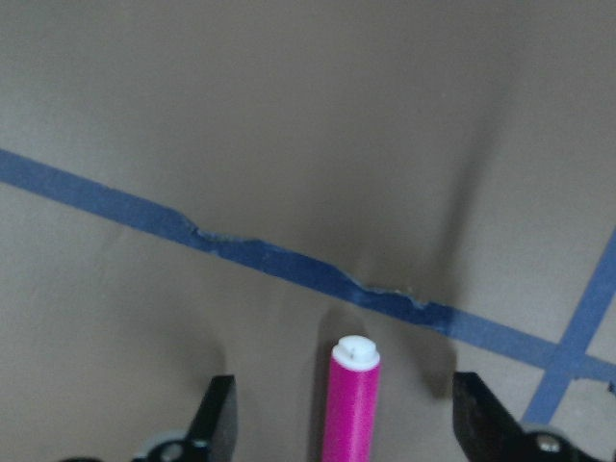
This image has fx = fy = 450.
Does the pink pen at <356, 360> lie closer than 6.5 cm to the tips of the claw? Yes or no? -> Yes
